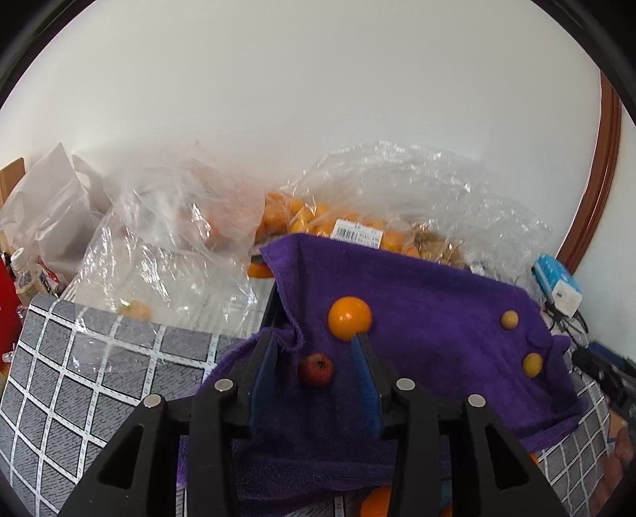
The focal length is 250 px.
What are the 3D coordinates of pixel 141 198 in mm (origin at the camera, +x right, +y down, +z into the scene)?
(-172, -77, 189)

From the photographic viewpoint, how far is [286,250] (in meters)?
0.215

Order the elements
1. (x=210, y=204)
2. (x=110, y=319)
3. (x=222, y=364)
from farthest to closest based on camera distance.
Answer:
1. (x=210, y=204)
2. (x=110, y=319)
3. (x=222, y=364)

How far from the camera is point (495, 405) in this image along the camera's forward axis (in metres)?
0.148

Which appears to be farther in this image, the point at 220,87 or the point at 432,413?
the point at 220,87

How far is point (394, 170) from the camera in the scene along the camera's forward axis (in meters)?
0.288

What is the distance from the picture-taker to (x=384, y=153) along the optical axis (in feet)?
0.849

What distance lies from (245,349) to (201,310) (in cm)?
7.2

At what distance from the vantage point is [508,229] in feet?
0.990

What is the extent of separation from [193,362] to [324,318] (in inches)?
4.29

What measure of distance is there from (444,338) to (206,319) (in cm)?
21.2

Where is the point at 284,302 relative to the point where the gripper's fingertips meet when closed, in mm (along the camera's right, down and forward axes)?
(-21, -16, 42)

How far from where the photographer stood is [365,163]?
0.274m

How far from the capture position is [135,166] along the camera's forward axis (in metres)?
0.311

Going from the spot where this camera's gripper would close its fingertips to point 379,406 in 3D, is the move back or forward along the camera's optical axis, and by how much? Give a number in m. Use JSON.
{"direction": "back", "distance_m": 0.061}

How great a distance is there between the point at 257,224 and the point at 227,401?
0.180 metres

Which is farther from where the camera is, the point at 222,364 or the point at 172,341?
the point at 172,341

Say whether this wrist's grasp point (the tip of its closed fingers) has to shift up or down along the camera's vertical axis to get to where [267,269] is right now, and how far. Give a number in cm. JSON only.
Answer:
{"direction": "up", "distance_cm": 4.1}

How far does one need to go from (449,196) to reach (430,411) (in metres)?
0.340

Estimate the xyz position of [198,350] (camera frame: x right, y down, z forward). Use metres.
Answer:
(-0.082, 0.053, 0.155)

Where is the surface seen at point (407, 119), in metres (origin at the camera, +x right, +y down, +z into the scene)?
(0.136, -0.228, 0.285)

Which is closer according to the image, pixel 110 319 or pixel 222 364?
pixel 222 364

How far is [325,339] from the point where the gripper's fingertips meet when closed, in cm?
5.5

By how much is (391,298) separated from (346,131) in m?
0.238

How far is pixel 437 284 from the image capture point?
0.248 metres

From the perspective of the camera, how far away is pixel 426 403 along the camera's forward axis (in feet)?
0.213

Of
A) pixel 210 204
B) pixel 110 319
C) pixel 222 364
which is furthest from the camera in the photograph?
pixel 210 204
